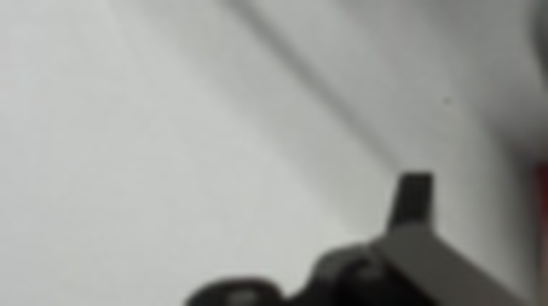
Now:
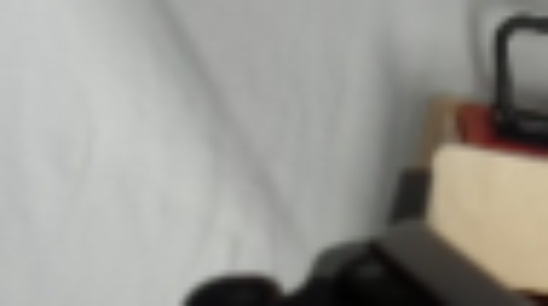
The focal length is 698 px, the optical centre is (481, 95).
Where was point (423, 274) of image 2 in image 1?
on the gripper
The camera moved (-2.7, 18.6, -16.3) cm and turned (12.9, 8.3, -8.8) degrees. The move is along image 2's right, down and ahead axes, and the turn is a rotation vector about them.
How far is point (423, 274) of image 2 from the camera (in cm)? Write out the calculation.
In image 1: it moves with the camera, so can't triangulate
Estimated depth ~ 9.8 cm
